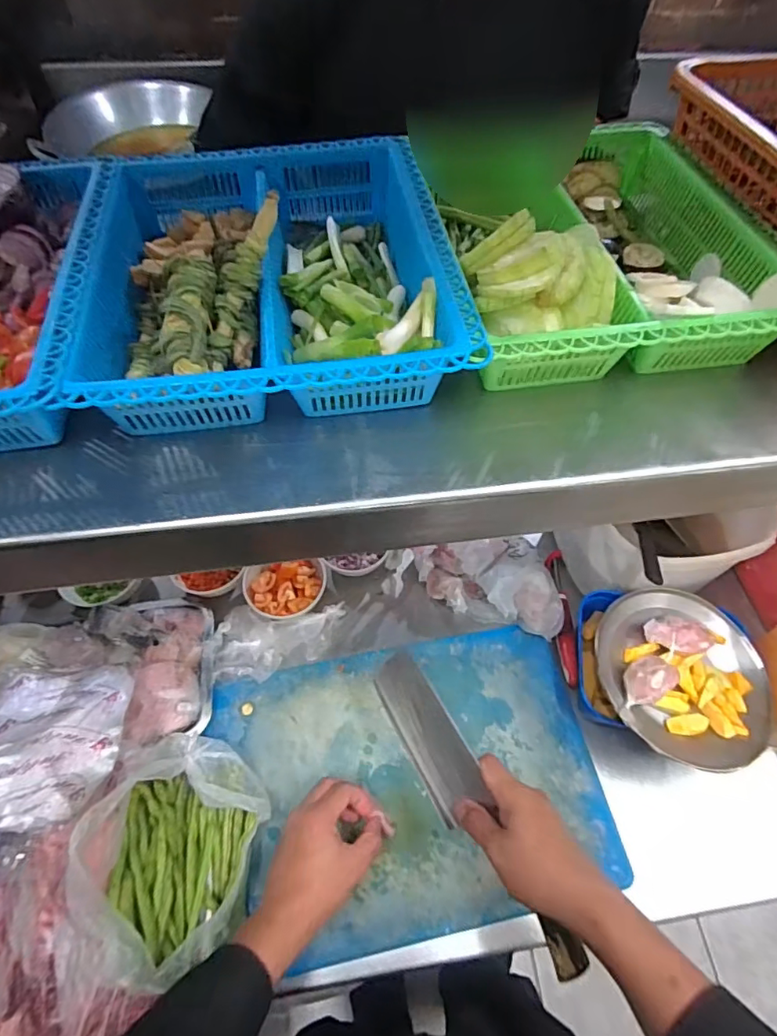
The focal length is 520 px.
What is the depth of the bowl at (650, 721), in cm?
59.9
